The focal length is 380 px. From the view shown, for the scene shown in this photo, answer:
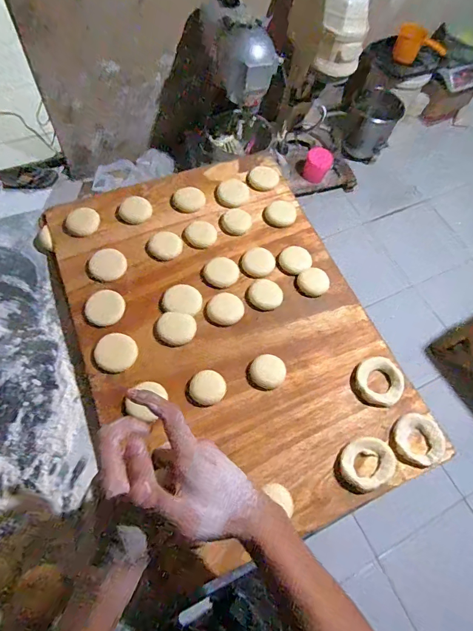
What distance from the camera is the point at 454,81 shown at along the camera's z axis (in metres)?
2.209

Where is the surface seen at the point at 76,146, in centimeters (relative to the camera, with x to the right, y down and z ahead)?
(-69.7, -73.4, 165.5)

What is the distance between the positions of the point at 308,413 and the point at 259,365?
95mm

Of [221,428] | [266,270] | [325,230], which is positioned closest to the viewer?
[221,428]

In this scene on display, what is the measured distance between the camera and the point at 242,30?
4.489 ft

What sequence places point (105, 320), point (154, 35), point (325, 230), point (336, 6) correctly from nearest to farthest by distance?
point (105, 320) < point (336, 6) < point (154, 35) < point (325, 230)

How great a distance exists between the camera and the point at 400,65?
77.51 inches

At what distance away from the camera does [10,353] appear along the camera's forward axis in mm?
555

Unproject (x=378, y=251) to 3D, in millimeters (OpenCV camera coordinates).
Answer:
(706, -318, 1890)

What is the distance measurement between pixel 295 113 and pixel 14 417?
176.5 centimetres

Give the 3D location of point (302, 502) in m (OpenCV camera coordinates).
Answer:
(0.082, 0.232, 0.472)

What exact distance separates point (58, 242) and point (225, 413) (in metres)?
0.390

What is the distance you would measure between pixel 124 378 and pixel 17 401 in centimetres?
14.8

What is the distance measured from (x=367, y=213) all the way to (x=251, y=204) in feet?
5.034

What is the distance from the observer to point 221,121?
1631mm

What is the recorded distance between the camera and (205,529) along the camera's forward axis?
0.312 m

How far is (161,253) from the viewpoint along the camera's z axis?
2.041ft

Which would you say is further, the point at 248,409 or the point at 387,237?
the point at 387,237

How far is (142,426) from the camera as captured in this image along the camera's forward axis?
1.122ft

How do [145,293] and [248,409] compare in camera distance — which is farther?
[145,293]

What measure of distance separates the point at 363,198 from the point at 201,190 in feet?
5.365

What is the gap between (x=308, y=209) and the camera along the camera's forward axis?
6.986 ft

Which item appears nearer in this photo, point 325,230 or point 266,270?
point 266,270
